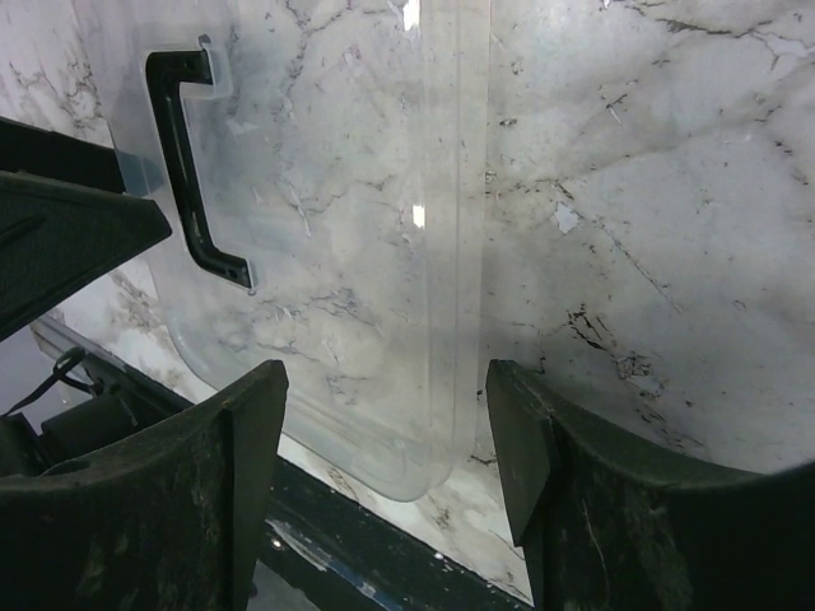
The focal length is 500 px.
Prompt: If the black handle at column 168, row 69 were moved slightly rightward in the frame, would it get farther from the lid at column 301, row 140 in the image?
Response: no

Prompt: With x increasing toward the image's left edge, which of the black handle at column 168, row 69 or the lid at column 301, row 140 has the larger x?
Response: the black handle

